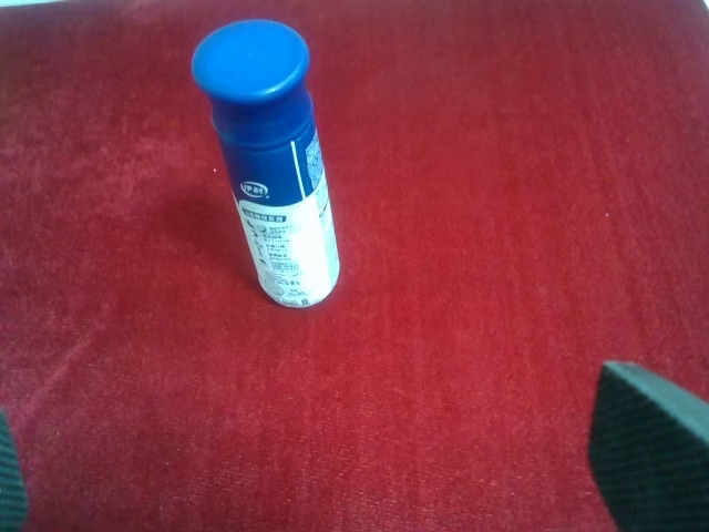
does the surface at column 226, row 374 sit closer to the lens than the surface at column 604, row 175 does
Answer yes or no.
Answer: Yes
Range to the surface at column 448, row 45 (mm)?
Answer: About 554 mm
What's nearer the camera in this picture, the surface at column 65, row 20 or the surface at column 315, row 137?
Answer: The surface at column 315, row 137
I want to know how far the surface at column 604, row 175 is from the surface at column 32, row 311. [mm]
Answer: About 391 mm
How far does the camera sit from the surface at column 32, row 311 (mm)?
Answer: About 433 mm
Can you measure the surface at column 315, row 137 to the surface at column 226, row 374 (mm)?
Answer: About 162 mm
